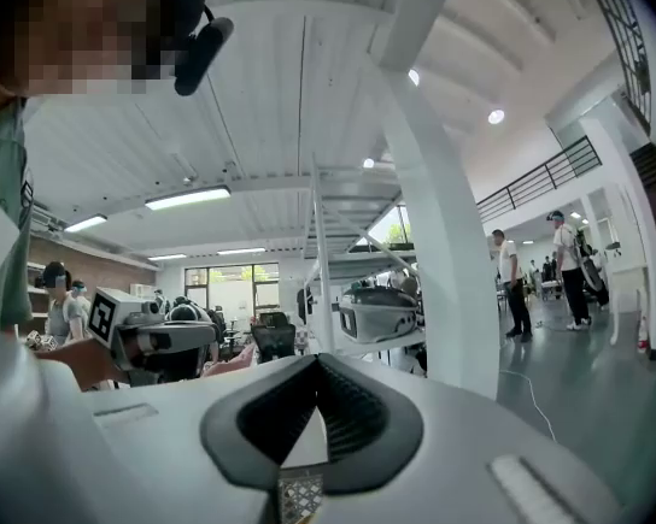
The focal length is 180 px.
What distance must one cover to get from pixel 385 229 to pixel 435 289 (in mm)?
3214

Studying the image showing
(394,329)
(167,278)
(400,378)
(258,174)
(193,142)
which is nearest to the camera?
(400,378)

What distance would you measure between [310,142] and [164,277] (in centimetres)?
491.1

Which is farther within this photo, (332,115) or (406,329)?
(332,115)

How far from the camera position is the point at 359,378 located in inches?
2.87

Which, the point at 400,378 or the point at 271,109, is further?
the point at 271,109

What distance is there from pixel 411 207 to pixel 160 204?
7.923 ft

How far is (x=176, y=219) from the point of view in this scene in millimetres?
2378

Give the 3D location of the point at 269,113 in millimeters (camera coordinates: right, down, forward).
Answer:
(-435, -1135, 1137)

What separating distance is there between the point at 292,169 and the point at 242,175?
55.3 cm

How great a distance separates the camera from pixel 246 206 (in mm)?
2378

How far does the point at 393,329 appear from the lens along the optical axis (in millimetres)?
817

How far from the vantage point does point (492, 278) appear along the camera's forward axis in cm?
56.7

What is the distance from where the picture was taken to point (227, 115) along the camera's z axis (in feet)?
3.50

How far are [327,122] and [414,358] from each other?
6.738 feet

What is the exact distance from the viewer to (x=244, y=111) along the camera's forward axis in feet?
3.52

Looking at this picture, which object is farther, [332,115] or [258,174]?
[258,174]

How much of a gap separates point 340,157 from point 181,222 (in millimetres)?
2675

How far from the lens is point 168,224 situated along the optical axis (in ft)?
8.05

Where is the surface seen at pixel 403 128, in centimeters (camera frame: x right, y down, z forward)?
(35.3, -62.5, 71.4)

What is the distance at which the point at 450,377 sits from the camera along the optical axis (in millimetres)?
578

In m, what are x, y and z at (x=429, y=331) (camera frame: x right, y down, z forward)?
(0.452, 0.306, 0.718)

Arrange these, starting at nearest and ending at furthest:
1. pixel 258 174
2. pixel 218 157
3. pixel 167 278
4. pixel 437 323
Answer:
pixel 437 323 → pixel 218 157 → pixel 258 174 → pixel 167 278
